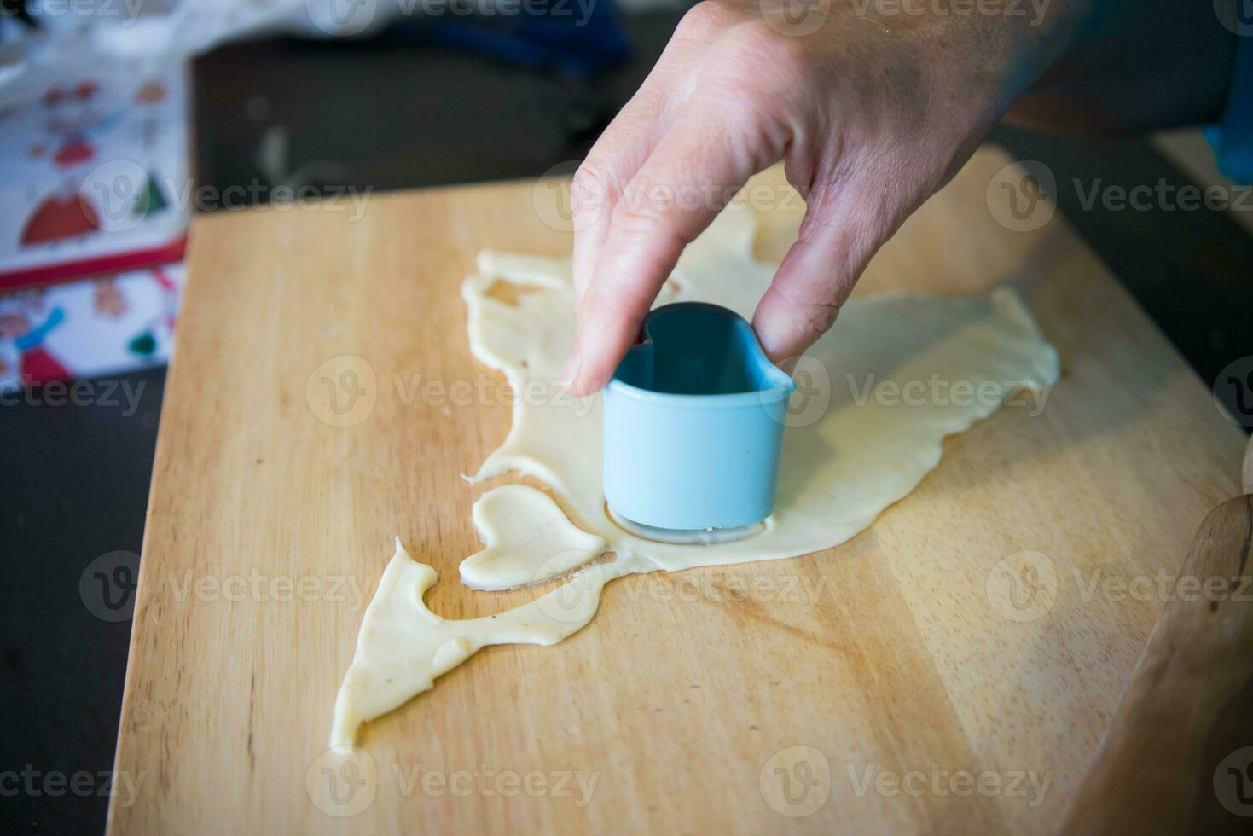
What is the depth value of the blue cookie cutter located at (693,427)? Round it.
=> I'd say 39 centimetres.
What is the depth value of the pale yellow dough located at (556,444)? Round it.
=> I'd say 46 centimetres.
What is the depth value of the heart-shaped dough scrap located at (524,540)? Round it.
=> I'd say 43 centimetres.
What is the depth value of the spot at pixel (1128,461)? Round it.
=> I'd say 47 centimetres.
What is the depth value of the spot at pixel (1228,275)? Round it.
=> I'd say 63 centimetres.
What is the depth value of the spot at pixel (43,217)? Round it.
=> I'd say 56 centimetres.
